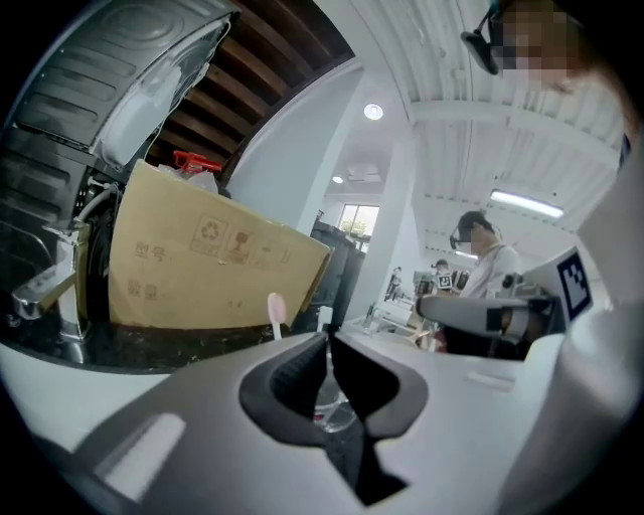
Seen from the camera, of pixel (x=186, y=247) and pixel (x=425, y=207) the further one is pixel (x=425, y=207).
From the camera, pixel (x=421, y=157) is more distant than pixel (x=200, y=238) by 155 cm.
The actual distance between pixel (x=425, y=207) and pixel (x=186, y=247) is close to 381 cm.
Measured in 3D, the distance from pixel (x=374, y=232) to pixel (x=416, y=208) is 241 cm.
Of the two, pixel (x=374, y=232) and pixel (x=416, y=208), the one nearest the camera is pixel (x=374, y=232).
